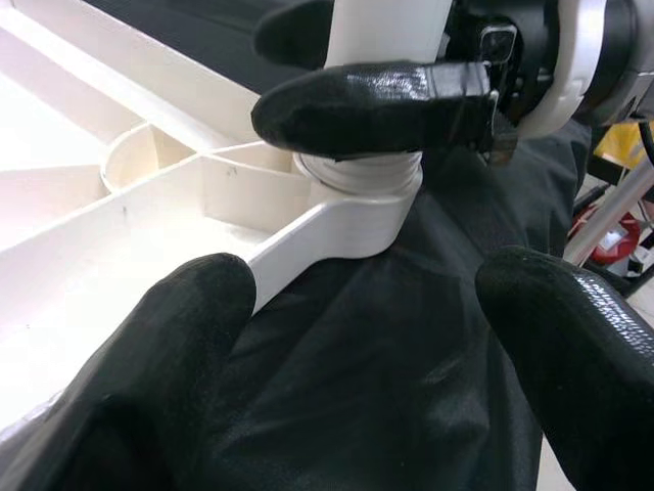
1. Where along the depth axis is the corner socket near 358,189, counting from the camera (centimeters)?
About 14.9 centimeters.
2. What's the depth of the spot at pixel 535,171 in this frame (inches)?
About 9.9 inches.
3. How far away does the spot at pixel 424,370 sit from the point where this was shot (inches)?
About 5.6 inches.
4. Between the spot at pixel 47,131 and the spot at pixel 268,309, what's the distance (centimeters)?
About 16.5 centimeters.
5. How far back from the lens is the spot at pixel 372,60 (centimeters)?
About 12.1 centimeters.
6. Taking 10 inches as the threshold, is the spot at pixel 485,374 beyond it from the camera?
No.
